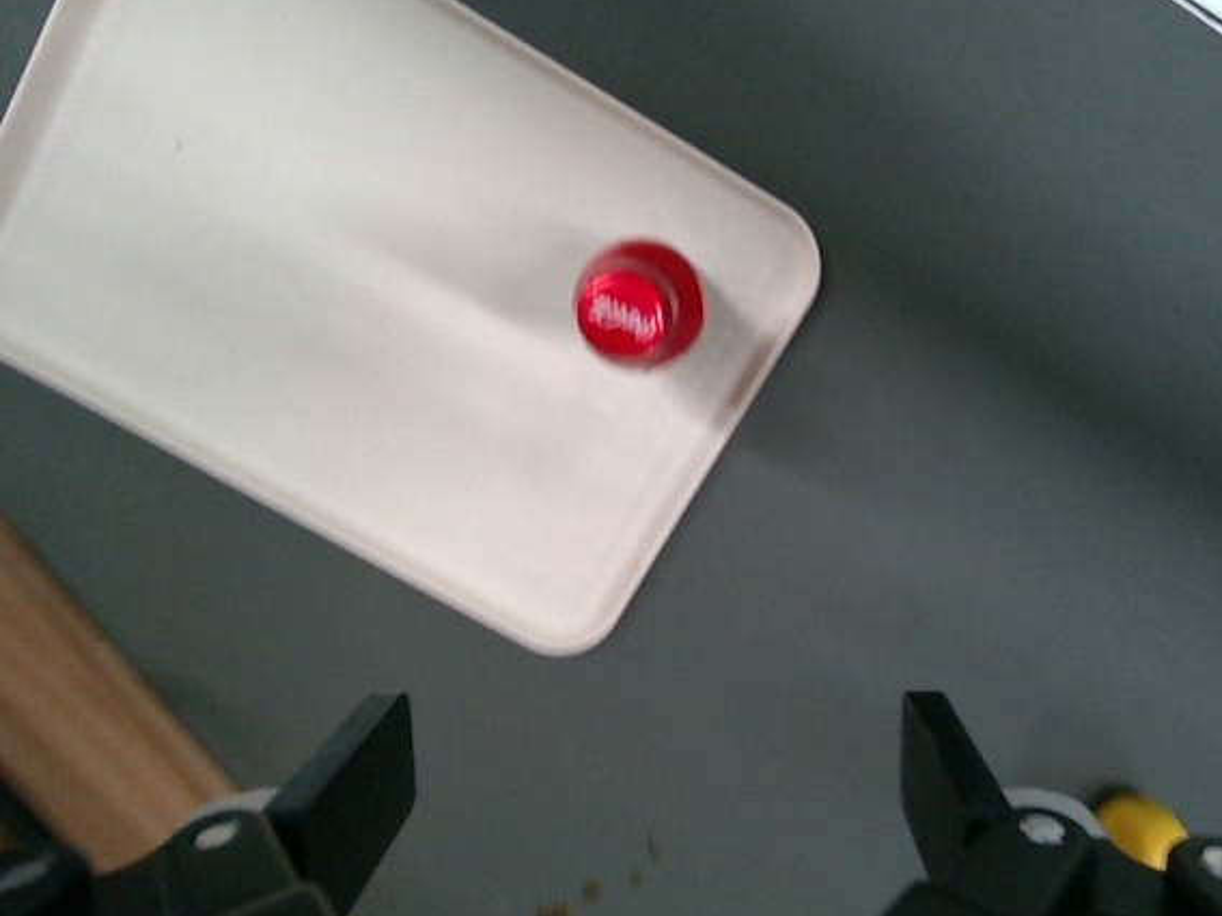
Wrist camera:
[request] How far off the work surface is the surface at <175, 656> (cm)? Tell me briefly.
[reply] Its height is 0.0 centimeters.
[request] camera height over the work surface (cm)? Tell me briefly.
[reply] It's 43.5 centimeters up.
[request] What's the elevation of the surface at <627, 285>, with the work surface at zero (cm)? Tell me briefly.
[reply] It's 12.6 centimeters up.
